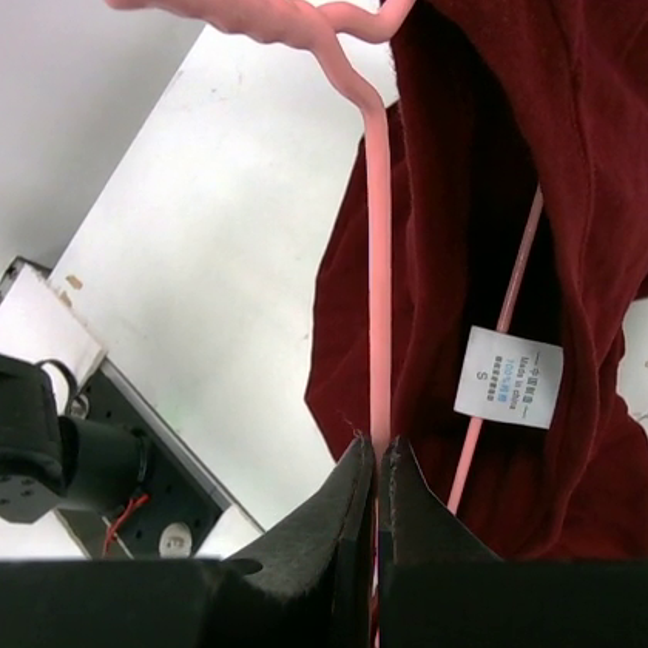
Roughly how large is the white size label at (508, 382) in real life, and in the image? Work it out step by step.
Real size ≈ 2.9 cm
Edge pixels: (500, 421), (519, 337)
Size in pixels = sqrt((519 - 500)^2 + (421 - 337)^2) = 86 px
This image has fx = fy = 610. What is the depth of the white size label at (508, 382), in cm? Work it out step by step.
Distance = focal length * real size / size in pixels = 610 * 2.9 / 86 = 20.6 cm
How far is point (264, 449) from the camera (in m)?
0.41
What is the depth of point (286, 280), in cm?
44.0
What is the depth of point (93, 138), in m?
0.63
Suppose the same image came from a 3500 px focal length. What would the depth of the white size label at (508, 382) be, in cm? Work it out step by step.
Distance = focal length * real size / size in pixels = 3500 * 2.9 / 86 = 118.0 cm
